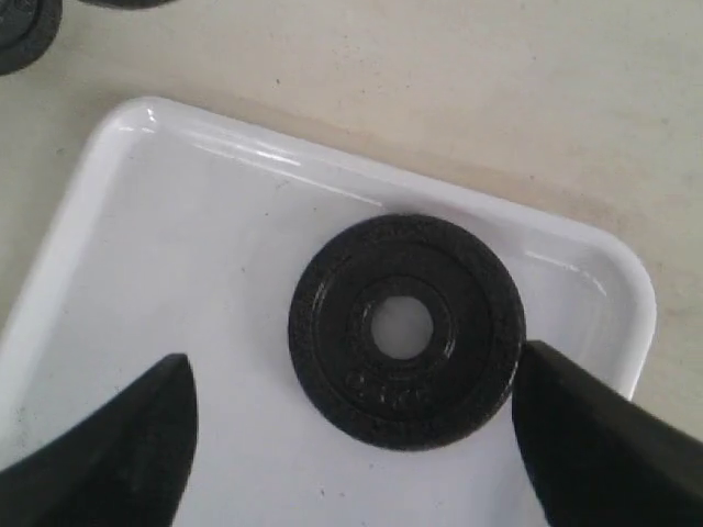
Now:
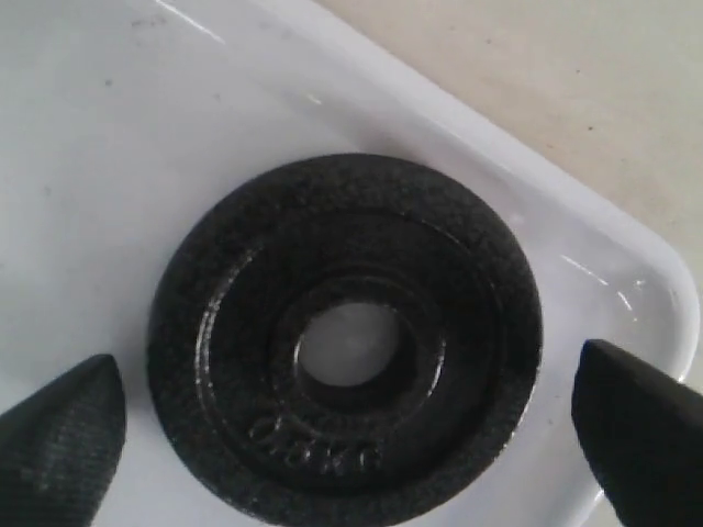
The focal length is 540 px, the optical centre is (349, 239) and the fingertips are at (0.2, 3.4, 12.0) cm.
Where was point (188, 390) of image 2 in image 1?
[308, 353]
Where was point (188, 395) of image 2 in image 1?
[308, 356]
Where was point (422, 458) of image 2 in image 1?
[455, 392]
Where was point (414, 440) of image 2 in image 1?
[447, 381]
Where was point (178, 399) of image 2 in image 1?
[303, 358]
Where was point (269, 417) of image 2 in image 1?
[356, 372]
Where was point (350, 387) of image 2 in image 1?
[406, 357]
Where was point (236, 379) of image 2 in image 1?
[335, 349]
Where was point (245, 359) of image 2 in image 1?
[338, 336]
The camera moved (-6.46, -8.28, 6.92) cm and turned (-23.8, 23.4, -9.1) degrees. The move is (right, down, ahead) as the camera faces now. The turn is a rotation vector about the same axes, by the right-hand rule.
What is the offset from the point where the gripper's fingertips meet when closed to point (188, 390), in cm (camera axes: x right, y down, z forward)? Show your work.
Same point in image 1: (308, 353)
Lens distortion: small
With the camera's turn undone = (308, 353) rotated by (23.8, -23.4, 9.1) degrees = (61, 94)
Shift in y = 94 - 390 = -296 px
Pixels from centre = 94 - 239 = -145 px
Depth = (focal length × move down - pixels from centre × move ahead) / shift = (540 × (-8.28) - (-145) × 6.92) / (-296) = (-4471.2 - (-1003.4)) / (-296) = -3467.8 / (-296) = 11.7 cm
Right of the camera = (x - centre x) × depth / focal length = (188 - 349) × 11.7 / 540 = -3.5 cm
Down from the camera = (y - centre y) × depth / focal length = (390 - 239) × 11.7 / 540 = 3.3 cm
Offset = (right, down, depth) - fingertips = (-3.5, 3.3, 11.7) - (0.2, 3.4, 12.0) = (-3.7, -0.1, -0.3) cm
Between the fingers? maybe
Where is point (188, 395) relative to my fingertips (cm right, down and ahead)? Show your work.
Same point in image 1: (308, 356)
Lens distortion: small
With the camera's turn undone = (308, 356) rotated by (23.8, -23.4, 9.1) degrees = (60, 97)
Shift in y = 97 - 395 = -298 px
Pixels from centre = 97 - 239 = -142 px
Depth = (focal length × move down - pixels from centre × move ahead) / shift = (540 × (-8.28) - (-142) × 6.92) / (-298) = (-4471.2 - (-982.64)) / (-298) = -3488.56 / (-298) = 11.7 cm
Right of the camera = (x - centre x) × depth / focal length = (188 - 349) × 11.7 / 540 = -3.5 cm
Down from the camera = (y - centre y) × depth / focal length = (395 - 239) × 11.7 / 540 = 3.4 cm
Offset = (right, down, depth) - fingertips = (-3.5, 3.4, 11.7) - (0.2, 3.4, 12.0) = (-3.7, 0.0, -0.3) cm
Between the fingers? maybe
